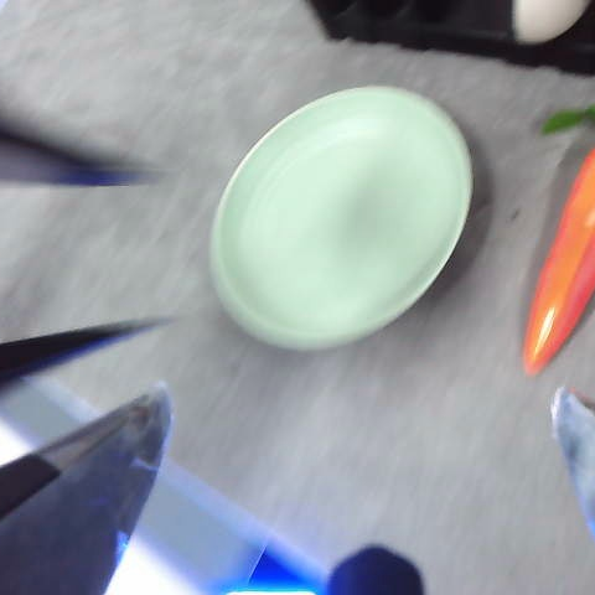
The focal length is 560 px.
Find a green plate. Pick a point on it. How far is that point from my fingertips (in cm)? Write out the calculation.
Where the fingertips would meet: pixel (366, 403), depth ≈ 13.4 cm
Green plate: pixel (345, 212), depth ≈ 42.4 cm
Forward = object depth - fingertip depth = 42.4 - 13.4 = 29.0 cm
Right of the fingertips ≈ -1.6 cm
Down from the fingertips ≈ -8.9 cm
Straight-line distance = sqrt(forward^2 + right^2 + down^2) = sqrt(29.0^2 + (-1.6)^2 + (-8.9)^2) = 30.4 cm
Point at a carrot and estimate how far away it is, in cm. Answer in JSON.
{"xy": [586, 248], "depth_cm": 31.9}
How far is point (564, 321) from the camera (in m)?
0.32
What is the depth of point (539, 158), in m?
0.38
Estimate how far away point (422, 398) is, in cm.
35.4
